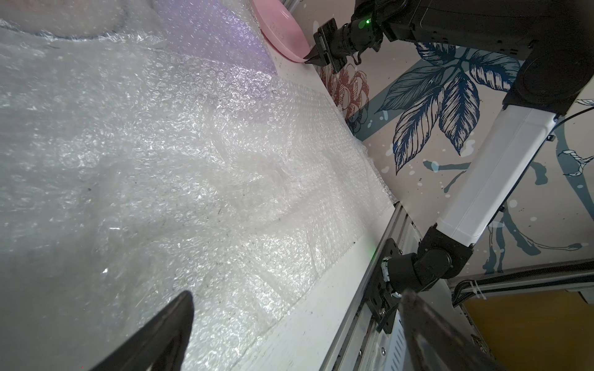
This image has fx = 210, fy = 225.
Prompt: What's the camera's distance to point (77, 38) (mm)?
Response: 191 millimeters

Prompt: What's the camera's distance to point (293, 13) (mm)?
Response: 720 millimeters

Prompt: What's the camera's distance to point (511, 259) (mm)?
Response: 552 millimeters

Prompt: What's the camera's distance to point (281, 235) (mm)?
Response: 283 millimeters

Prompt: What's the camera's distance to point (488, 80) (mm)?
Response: 471 millimeters

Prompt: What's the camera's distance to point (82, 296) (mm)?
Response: 143 millimeters

